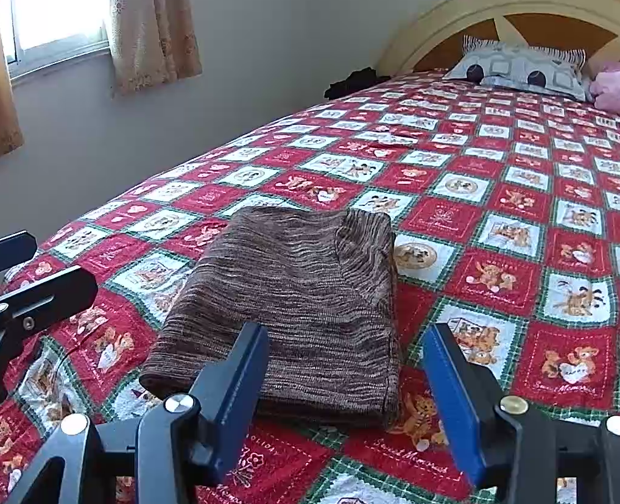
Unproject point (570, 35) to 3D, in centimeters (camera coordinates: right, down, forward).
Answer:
(119.1, -99.8, 120.1)

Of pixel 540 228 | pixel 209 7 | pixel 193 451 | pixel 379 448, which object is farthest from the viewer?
pixel 209 7

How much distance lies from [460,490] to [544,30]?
188.3cm

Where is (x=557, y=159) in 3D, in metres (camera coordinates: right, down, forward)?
(0.509, -0.187, 0.634)

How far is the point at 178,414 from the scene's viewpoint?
0.075 meters

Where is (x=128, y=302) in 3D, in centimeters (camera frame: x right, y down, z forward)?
(-20.2, 5.7, 37.9)

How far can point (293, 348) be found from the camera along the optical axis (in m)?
0.287

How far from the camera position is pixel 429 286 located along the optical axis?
366 millimetres

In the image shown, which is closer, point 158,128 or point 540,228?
point 540,228

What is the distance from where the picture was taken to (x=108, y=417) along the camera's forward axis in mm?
261

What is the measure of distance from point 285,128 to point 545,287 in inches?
28.85

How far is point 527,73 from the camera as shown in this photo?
121.1cm

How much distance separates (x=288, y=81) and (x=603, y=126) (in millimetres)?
1671

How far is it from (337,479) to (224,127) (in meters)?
1.747

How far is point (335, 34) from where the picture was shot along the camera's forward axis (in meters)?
1.957

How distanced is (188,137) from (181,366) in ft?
4.946

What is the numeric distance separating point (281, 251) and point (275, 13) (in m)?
1.900

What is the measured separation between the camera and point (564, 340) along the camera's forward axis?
27.6 cm

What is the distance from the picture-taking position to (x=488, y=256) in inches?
15.56

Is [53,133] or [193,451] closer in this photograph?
[193,451]

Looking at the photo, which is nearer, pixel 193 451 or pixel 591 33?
pixel 193 451

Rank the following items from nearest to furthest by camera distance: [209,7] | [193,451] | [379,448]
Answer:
1. [193,451]
2. [379,448]
3. [209,7]

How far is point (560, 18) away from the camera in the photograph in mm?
1187
